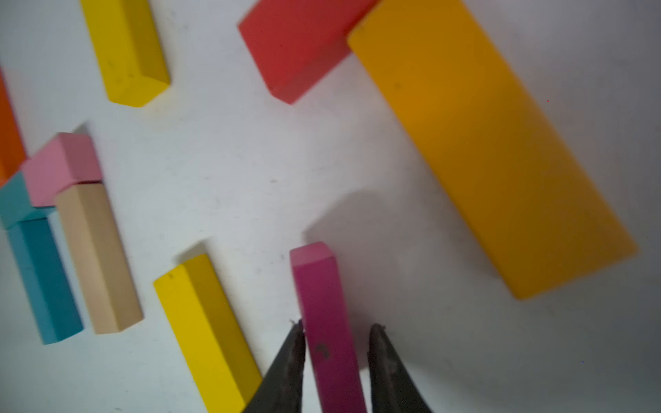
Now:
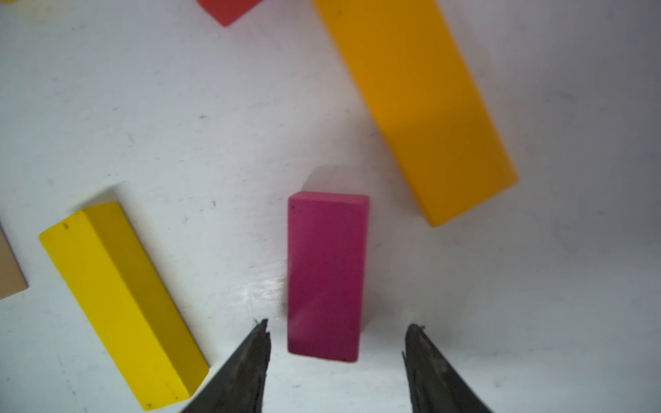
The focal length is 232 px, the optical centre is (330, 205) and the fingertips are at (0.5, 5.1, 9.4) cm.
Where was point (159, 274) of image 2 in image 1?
[236, 318]
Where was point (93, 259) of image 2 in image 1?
[188, 305]
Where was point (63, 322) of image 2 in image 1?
[165, 351]
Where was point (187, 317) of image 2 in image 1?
[258, 360]
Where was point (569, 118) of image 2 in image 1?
out of view
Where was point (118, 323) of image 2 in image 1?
[205, 362]
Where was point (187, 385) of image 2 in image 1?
out of view
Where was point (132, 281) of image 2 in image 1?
[216, 326]
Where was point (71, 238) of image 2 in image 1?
[174, 286]
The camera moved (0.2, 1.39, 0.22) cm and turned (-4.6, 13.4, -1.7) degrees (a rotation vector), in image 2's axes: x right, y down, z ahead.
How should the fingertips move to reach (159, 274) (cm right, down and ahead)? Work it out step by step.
In image 1: (236, 318)
Lens distortion: small, but non-square pixels can throw off triangulation
Estimated depth ~ 11.1 cm
Right of the camera ~ -8.2 cm
Down from the camera ~ 3.1 cm
Offset = (right, down, depth) - fingertips = (-8.2, 3.1, 11.1) - (0.5, 5.1, 9.4) = (-8.7, -2.0, 1.7) cm
If I closed now, would that point be between the fingertips? no
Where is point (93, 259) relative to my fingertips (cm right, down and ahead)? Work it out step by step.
In image 1: (188, 305)
Lens distortion: small, but non-square pixels can throw off triangulation
Estimated depth ~ 9.7 cm
Right of the camera ~ -9.9 cm
Down from the camera ~ 2.1 cm
Offset = (right, down, depth) - fingertips = (-9.9, 2.1, 9.7) - (0.5, 5.1, 9.4) = (-10.4, -3.0, 0.3) cm
If I closed now, would that point be between the fingertips? no
